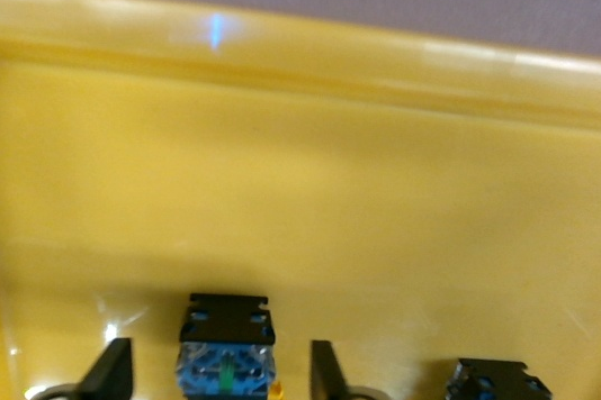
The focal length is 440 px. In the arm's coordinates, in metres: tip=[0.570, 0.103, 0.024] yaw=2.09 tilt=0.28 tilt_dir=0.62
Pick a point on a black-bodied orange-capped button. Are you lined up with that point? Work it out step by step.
Black-bodied orange-capped button: pixel (226, 364)
Where the gripper would land: (225, 361)
Error right in the picture ~ 0.001 m
Error up in the picture ~ 0.003 m
Picture right, in the arm's axes = (cos(yaw), sin(yaw)) = (cos(2.09), sin(2.09)) = (-0.496, 0.868)
Picture up, in the arm's axes = (-sin(yaw), cos(yaw)) = (-0.868, -0.496)
Move = error right * picture right + error up * picture up = 0.001 * (-0.496, 0.868) + 0.003 * (-0.868, -0.496) = (-0.003, -0.001) m
Target = tip + move = (0.570, 0.103) + (-0.003, -0.001) = (0.567, 0.102) m
Distance to move = sqrt((-0.003)**2 + (-0.001)**2) = 0.003 m
Lined up (within 0.02 m)? 0.003 < 0.02, so yes
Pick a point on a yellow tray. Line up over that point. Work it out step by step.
Yellow tray: pixel (229, 156)
Where the gripper would land: (225, 361)
Error right in the picture ~ 0.004 m
Error up in the picture ~ 0.073 m
Picture right, in the arm's axes = (cos(yaw), sin(yaw)) = (cos(2.09), sin(2.09)) = (-0.496, 0.868)
Picture up, in the arm's axes = (-sin(yaw), cos(yaw)) = (-0.868, -0.496)
Move = error right * picture right + error up * picture up = 0.004 * (-0.496, 0.868) + 0.073 * (-0.868, -0.496) = (-0.065, -0.033) m
Target = tip + move = (0.570, 0.103) + (-0.065, -0.033) = (0.505, 0.070) m
Distance to move = sqrt((-0.065)**2 + (-0.033)**2) = 0.073 m
Lined up before the move (within 0.02 m)? 0.073 >= 0.02, so no
